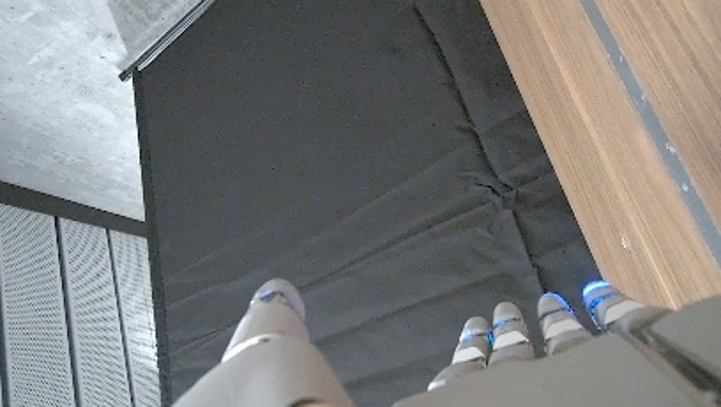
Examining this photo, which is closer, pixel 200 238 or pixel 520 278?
pixel 520 278

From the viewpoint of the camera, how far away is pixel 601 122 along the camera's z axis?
1.030 ft

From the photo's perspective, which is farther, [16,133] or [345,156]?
[16,133]

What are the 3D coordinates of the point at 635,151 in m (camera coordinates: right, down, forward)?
(0.199, -0.034, 0.272)

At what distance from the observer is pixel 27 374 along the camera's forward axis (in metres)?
1.163

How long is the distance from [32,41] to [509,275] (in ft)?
3.986

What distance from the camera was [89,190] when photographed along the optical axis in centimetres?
154.5

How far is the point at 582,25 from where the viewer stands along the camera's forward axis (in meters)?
0.298

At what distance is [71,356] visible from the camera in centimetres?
127.4

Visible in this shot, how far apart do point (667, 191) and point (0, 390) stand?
5.001 feet

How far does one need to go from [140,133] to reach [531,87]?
97.4 centimetres

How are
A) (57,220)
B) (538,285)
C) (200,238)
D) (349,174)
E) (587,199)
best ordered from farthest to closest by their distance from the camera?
(57,220), (200,238), (349,174), (538,285), (587,199)

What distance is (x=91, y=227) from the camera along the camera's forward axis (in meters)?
1.560

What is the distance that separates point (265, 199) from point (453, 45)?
451 millimetres

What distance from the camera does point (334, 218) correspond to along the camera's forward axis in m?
0.750

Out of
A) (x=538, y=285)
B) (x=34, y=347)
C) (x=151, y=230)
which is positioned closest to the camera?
(x=538, y=285)

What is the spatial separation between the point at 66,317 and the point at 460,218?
134.7cm

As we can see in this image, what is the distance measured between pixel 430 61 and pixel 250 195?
439mm

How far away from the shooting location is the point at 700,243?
22.3 centimetres

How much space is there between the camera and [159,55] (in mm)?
1127

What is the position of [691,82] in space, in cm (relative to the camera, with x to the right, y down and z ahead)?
(16.8, -5.6, 19.3)

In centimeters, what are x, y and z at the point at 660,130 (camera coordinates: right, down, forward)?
(18.6, -4.1, 23.3)

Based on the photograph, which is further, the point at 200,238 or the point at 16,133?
the point at 16,133
